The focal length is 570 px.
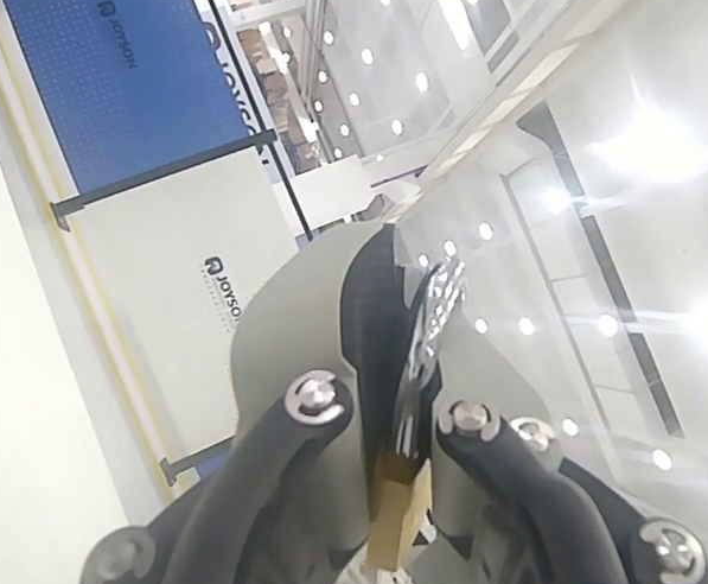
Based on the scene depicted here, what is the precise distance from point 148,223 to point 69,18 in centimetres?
111.0

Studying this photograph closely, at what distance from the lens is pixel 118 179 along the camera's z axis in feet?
9.874

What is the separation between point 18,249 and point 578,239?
661.9 centimetres

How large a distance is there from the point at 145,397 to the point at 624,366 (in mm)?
5343

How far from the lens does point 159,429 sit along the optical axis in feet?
9.984

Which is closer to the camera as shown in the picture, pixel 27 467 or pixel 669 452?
pixel 27 467

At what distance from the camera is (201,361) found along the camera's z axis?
3.056m

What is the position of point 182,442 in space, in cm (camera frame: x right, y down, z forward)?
(-88.6, 77.6, 304.5)

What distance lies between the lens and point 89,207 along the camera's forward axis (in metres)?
3.006

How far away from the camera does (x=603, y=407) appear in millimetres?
6768

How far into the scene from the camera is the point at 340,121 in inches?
314.82

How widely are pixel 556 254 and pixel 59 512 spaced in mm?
6963

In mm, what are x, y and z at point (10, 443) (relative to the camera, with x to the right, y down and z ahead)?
(-255, 112, 442)

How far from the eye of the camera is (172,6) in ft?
9.968

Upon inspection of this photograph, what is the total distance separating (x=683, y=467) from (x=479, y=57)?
17.179 ft

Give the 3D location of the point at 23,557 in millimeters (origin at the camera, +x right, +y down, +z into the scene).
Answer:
(-224, 179, 401)

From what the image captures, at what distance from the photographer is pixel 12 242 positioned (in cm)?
58.3

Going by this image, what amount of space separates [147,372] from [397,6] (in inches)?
229.04

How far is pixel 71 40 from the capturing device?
2.953m
